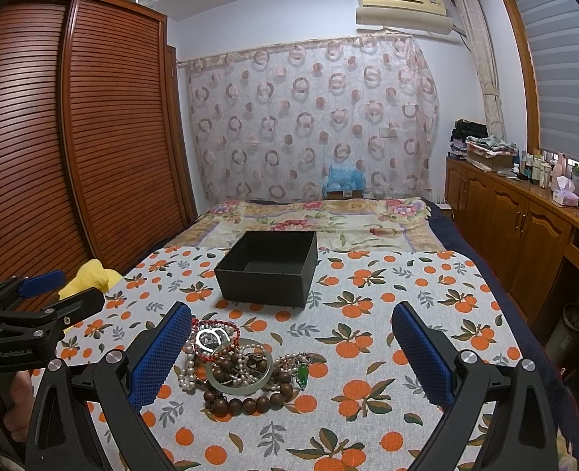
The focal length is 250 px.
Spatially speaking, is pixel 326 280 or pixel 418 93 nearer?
pixel 326 280

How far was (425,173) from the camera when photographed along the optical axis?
1930mm

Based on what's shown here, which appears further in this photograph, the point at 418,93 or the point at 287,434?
the point at 418,93

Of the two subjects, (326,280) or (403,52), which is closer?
(326,280)

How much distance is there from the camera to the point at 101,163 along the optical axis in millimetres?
794

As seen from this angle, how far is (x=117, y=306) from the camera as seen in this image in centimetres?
35.5

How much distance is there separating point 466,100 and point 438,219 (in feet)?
4.668

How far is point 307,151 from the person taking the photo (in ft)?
6.935

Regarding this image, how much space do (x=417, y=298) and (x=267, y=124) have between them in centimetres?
209.2

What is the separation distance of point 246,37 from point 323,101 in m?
0.998

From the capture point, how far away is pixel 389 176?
203.3 centimetres

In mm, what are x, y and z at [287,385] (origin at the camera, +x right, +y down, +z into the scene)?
(-2, 146, 209)

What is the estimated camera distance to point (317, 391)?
211mm

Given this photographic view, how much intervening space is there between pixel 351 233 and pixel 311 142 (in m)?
1.236

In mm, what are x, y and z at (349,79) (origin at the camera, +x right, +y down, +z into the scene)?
(512, -1343, 1771)

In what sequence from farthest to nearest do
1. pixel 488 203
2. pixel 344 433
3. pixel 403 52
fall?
pixel 403 52
pixel 488 203
pixel 344 433

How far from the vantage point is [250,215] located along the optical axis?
1.526 metres

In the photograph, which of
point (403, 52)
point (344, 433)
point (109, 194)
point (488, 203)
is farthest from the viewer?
point (403, 52)

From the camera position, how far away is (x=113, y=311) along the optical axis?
1.125 ft

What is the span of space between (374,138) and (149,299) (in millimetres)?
2103

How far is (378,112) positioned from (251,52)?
127.5cm

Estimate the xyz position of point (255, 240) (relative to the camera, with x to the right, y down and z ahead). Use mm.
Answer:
(-61, 9, 442)

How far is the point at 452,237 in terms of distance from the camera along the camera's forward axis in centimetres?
99.6
